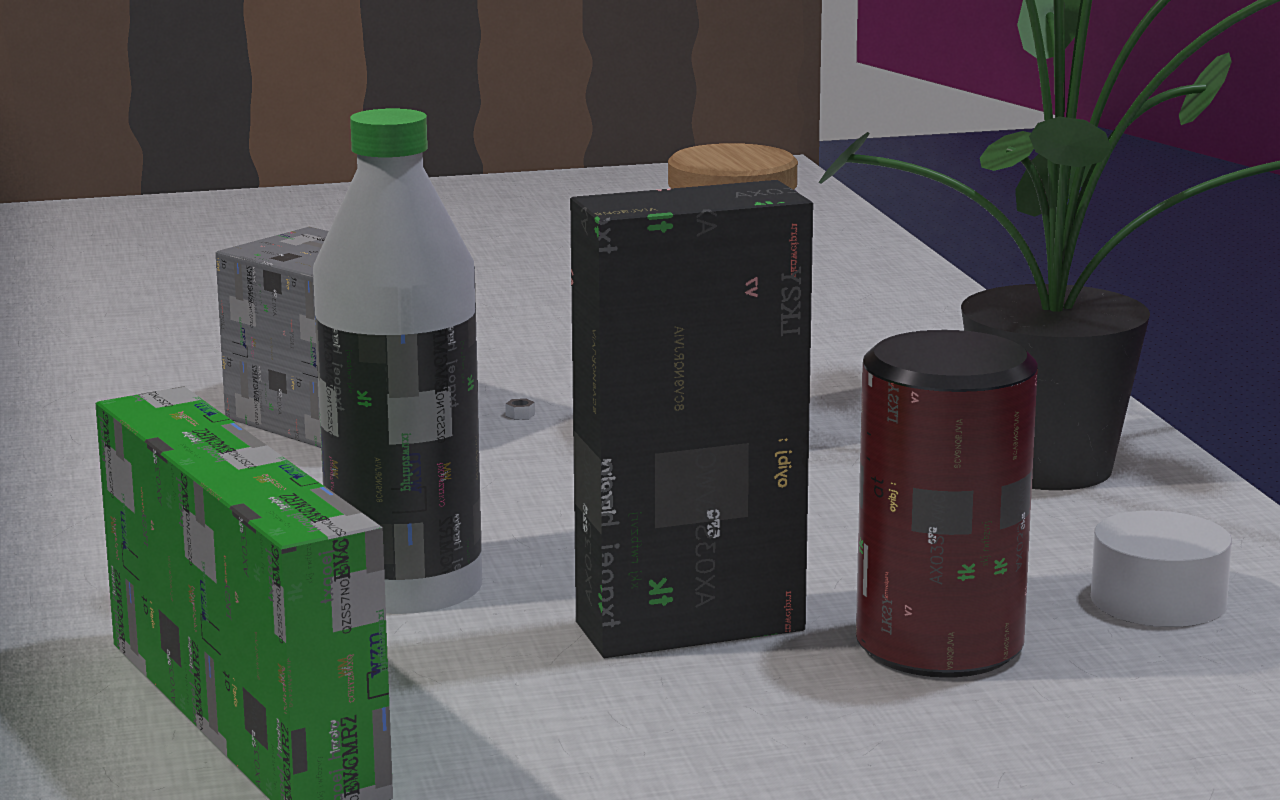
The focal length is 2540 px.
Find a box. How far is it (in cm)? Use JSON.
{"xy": [690, 414], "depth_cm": 97.2}
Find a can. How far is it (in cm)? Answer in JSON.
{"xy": [945, 501], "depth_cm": 94.9}
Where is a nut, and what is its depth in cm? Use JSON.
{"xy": [520, 409], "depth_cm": 126.4}
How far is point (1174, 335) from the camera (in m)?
4.438
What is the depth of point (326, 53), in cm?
171.0
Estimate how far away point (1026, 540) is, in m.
0.974
